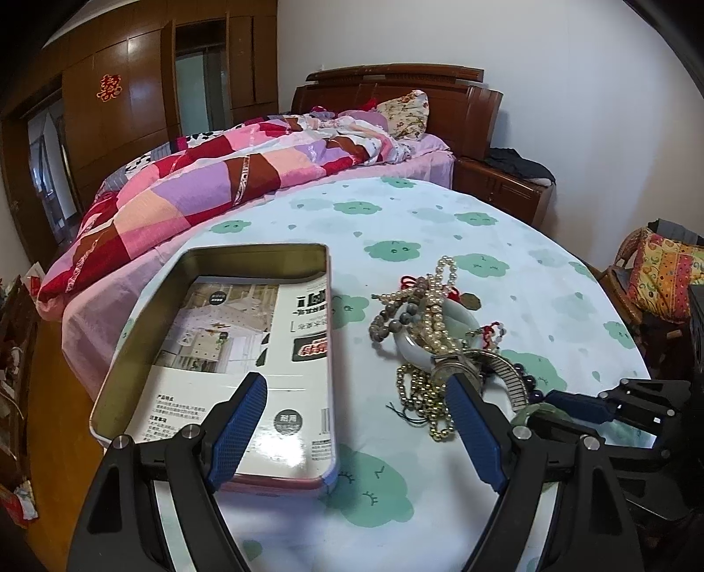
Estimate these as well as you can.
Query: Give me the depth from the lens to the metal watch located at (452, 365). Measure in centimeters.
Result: 16.1
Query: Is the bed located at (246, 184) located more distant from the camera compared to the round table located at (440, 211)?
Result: Yes.
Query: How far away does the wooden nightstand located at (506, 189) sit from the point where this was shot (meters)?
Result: 1.164
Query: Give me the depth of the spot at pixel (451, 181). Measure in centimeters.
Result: 137.0
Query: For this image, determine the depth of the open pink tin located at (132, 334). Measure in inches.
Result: 5.7
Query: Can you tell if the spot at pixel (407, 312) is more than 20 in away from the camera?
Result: No.
